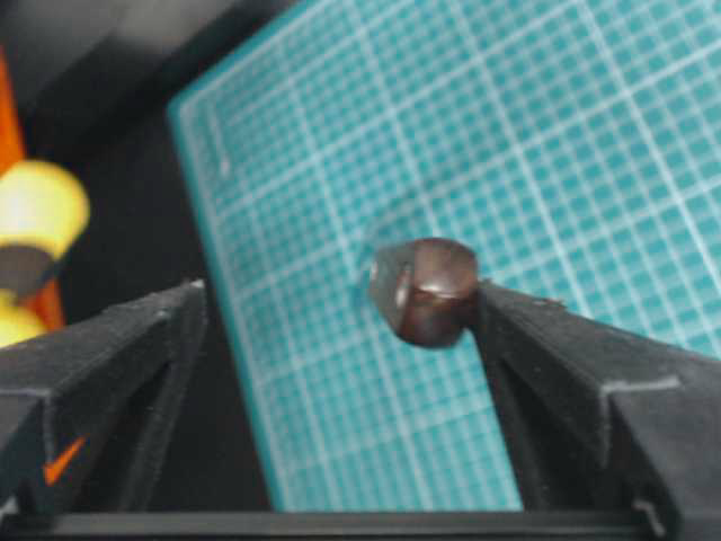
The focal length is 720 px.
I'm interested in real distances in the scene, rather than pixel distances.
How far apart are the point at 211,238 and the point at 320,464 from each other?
0.460ft

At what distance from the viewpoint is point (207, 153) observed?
41.1 cm

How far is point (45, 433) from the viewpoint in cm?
8.4

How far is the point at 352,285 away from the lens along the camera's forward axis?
1.142 feet

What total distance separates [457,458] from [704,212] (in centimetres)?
14.1

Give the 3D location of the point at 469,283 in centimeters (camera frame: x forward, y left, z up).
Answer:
(15.3, -2.6, -0.4)

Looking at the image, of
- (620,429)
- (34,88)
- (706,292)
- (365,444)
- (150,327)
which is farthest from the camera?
(34,88)

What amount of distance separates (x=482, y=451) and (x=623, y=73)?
0.542ft

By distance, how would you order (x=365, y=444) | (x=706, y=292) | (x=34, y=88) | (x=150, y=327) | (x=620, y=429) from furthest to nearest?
1. (x=34, y=88)
2. (x=365, y=444)
3. (x=706, y=292)
4. (x=150, y=327)
5. (x=620, y=429)

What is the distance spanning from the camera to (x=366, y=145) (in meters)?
0.350

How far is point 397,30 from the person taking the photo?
346 mm

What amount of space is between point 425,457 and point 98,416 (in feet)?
0.791

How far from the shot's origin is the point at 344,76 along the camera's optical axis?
361 mm

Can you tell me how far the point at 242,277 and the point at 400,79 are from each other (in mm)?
134

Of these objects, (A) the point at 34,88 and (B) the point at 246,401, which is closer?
(B) the point at 246,401

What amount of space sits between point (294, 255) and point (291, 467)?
4.24 inches

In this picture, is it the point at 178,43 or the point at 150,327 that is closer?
the point at 150,327

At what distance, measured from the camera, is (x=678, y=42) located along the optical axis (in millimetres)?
275

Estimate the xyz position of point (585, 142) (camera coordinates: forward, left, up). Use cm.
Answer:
(29.1, -9.7, 5.0)

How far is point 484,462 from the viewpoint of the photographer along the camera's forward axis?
0.304 meters

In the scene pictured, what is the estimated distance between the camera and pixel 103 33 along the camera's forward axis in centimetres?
45.6

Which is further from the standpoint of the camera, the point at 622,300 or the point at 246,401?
the point at 246,401

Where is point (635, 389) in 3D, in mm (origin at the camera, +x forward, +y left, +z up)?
(84, -34, -15)
